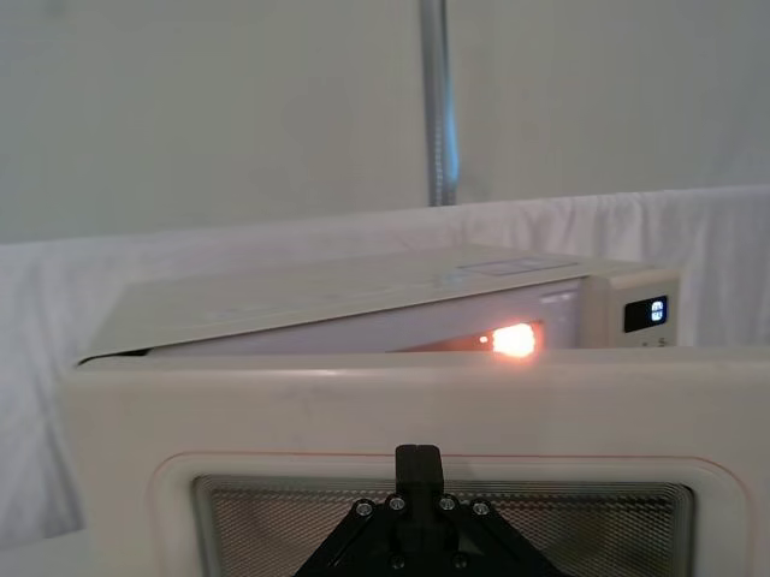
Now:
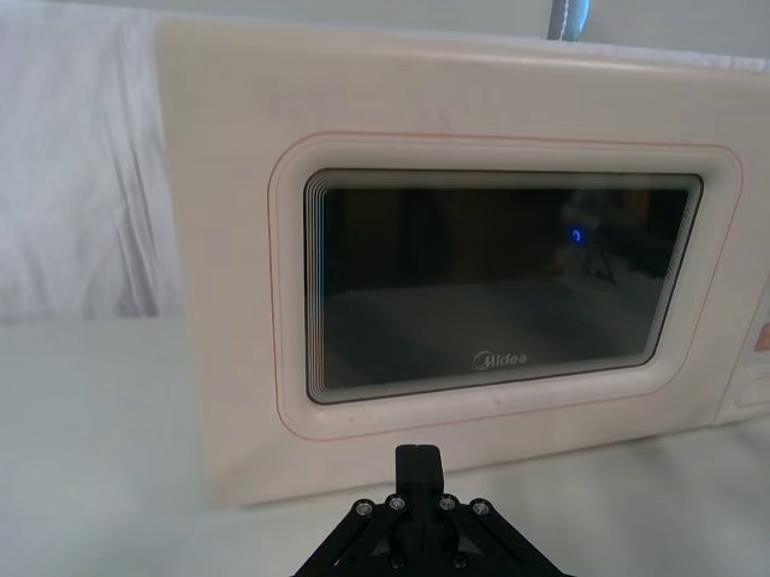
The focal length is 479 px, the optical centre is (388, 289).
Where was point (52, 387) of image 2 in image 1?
out of view
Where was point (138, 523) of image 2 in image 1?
out of view
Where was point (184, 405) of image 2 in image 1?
out of view
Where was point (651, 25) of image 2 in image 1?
[513, 172]
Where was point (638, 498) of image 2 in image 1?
out of view
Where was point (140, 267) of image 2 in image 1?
[64, 477]
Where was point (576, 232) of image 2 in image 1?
hidden
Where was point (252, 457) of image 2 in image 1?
out of view
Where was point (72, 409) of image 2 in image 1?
out of view
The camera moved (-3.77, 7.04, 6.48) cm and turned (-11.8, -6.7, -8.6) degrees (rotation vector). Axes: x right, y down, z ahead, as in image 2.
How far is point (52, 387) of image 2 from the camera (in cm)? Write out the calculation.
In image 1: out of view, so can't triangulate
Estimated depth ≈ 38.5 cm
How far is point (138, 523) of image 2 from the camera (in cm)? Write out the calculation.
In image 1: out of view, so can't triangulate
Estimated depth ≈ 27.2 cm
